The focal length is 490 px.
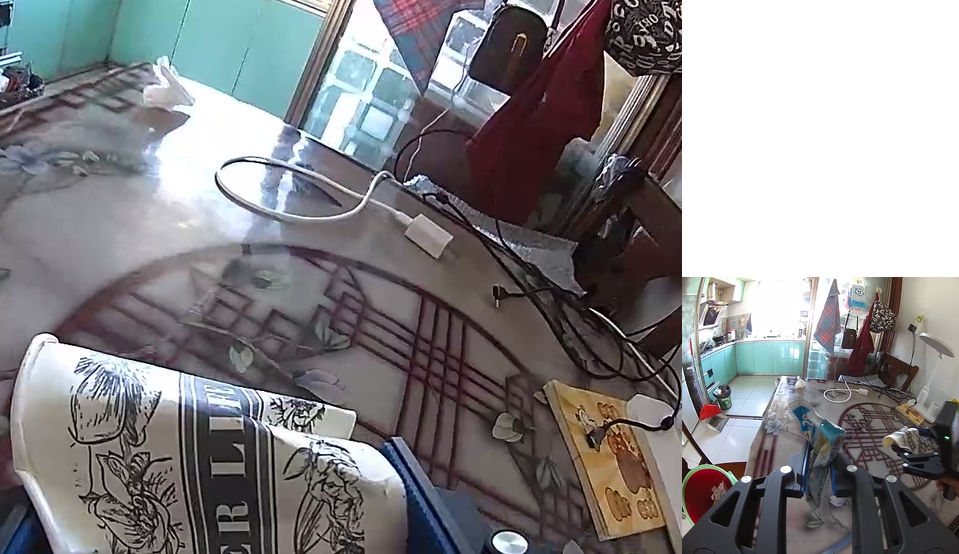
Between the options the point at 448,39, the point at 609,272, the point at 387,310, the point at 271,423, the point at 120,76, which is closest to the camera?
the point at 271,423

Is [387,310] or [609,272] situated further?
[609,272]

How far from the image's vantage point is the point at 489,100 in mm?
959

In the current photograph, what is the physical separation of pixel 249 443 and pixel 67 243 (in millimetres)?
252

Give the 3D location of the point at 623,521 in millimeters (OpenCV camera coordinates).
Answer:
(247, 186, 316)

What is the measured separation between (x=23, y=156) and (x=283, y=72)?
228.8 centimetres

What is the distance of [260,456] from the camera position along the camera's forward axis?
0.092 m

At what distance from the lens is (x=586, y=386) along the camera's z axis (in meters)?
0.454

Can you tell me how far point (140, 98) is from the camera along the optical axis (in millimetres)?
492

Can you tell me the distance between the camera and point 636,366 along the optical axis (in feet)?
1.826

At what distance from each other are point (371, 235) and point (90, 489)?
40.1cm

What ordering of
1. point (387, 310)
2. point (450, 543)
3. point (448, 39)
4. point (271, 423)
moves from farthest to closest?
point (448, 39), point (387, 310), point (271, 423), point (450, 543)

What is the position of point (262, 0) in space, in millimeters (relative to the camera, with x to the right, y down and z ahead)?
(-327, -1434, 2212)

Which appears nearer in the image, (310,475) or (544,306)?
(310,475)

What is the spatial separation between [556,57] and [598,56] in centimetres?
9.1

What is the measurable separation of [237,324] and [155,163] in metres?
0.195

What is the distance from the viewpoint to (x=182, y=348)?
260 mm

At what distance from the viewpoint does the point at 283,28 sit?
7.459 ft

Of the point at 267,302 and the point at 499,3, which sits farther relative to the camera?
the point at 499,3

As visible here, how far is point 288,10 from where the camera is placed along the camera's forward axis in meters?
2.222

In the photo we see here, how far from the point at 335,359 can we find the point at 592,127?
774 mm

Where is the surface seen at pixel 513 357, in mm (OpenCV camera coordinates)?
(160, 68, 420)

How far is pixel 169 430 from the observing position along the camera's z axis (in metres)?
0.088
